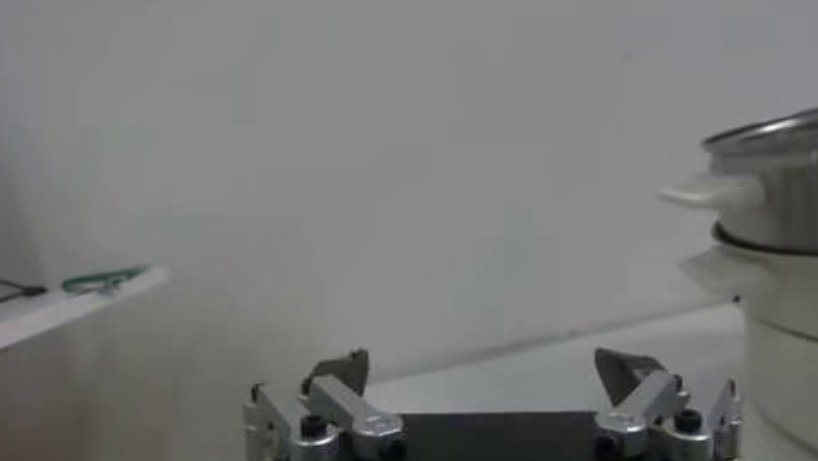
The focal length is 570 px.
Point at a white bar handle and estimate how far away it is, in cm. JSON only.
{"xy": [714, 191], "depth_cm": 37.6}
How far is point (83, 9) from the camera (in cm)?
71.2
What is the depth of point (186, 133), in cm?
72.4
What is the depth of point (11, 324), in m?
0.432
